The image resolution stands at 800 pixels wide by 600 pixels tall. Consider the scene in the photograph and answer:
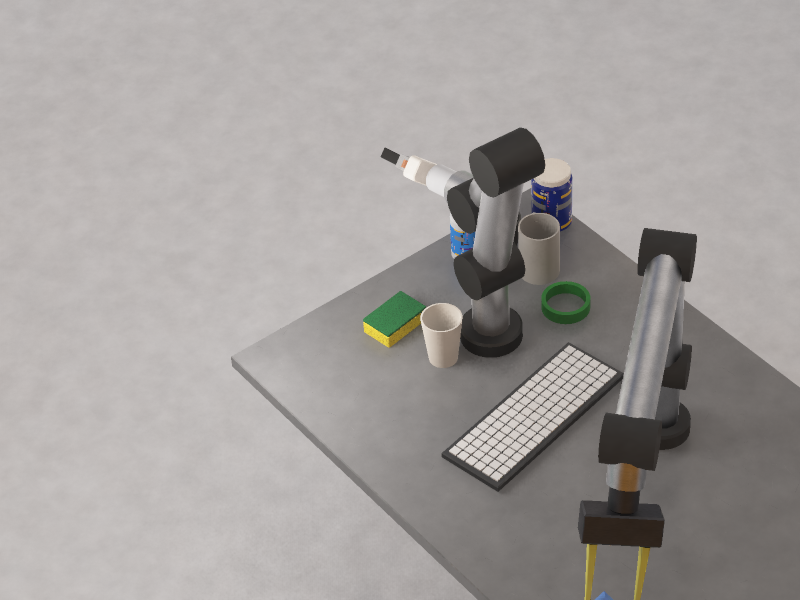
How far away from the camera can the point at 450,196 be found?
401.3cm

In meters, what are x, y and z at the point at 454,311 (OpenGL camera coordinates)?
(0.100, -0.021, -4.096)

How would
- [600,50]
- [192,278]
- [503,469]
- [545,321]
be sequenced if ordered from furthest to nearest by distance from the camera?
[600,50], [192,278], [545,321], [503,469]

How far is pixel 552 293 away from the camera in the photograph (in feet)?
13.92

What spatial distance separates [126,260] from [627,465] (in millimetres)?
2313

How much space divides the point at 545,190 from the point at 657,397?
35.53 inches

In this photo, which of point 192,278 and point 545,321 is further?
point 192,278

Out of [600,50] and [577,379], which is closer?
[577,379]

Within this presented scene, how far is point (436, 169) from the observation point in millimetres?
4089

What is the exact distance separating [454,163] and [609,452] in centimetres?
234.2

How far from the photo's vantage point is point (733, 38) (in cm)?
599.2

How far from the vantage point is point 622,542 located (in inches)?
136.26

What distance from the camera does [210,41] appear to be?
609.5 cm

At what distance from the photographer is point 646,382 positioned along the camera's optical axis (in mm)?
3473

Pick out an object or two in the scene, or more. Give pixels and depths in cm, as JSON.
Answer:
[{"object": "cup", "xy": [442, 333], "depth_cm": 404.8}]

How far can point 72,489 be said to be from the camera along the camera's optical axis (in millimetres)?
4934

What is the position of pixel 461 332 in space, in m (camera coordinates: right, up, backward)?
(0.114, -0.060, -4.145)

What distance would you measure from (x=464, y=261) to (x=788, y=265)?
1551 mm
